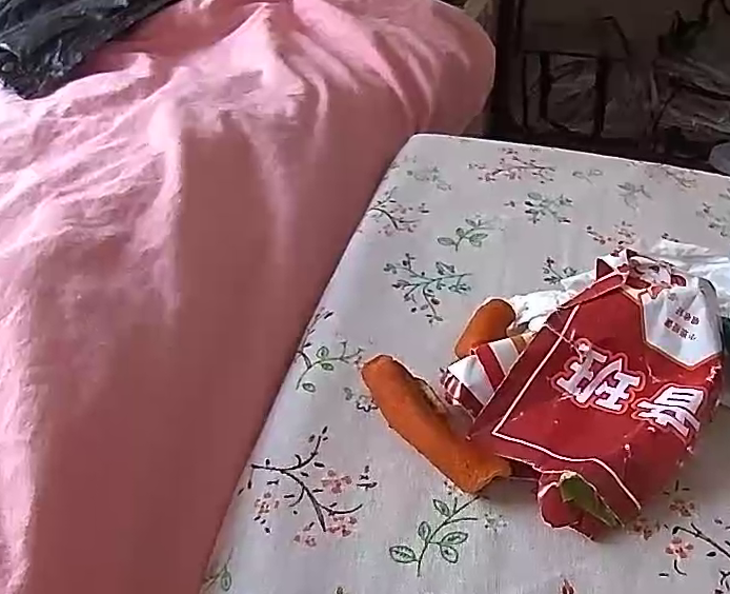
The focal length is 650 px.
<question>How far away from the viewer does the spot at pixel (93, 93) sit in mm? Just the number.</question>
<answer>482</answer>
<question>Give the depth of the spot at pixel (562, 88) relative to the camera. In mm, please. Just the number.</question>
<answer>1416</answer>
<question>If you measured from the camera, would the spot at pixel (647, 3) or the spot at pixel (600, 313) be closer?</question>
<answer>spot at pixel (600, 313)</answer>
